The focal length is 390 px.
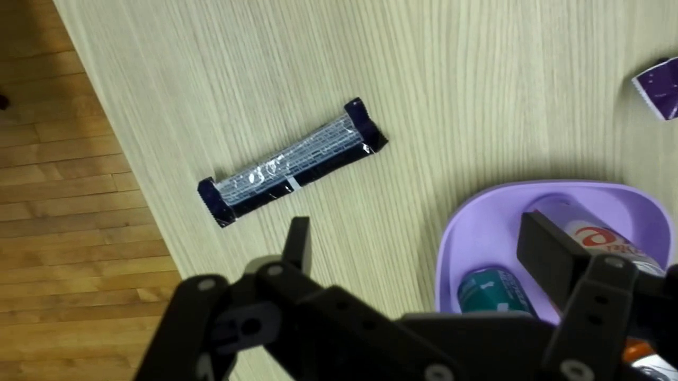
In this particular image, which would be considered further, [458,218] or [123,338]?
[123,338]

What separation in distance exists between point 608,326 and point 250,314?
3.28 inches

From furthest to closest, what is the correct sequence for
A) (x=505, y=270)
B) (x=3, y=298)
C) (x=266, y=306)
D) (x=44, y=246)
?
(x=3, y=298), (x=44, y=246), (x=505, y=270), (x=266, y=306)

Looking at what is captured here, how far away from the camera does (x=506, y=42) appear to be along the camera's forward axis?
0.29 m

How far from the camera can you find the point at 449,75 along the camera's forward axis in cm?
29.7

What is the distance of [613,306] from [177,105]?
0.32 metres

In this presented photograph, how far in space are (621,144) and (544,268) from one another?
0.23m

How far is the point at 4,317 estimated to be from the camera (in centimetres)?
141.1

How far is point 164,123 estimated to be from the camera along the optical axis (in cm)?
32.8

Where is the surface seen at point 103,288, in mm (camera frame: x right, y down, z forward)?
(-812, 347, 1313)

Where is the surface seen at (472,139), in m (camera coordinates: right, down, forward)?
(0.105, -0.038, 0.314)

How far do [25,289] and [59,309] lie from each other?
12.9 centimetres

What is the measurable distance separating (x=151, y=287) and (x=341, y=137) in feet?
4.07

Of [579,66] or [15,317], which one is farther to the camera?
[15,317]

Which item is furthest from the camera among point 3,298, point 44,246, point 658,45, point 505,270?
point 3,298

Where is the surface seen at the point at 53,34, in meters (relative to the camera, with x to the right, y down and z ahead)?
(-0.759, -0.399, 1.016)

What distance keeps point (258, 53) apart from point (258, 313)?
24.4 centimetres

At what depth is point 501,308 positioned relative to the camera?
30.2 centimetres

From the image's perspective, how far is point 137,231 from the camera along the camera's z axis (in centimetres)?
122.0

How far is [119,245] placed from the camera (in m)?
1.24

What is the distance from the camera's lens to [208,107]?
1.050 ft

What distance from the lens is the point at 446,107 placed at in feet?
1.00

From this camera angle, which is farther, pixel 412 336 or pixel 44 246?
pixel 44 246
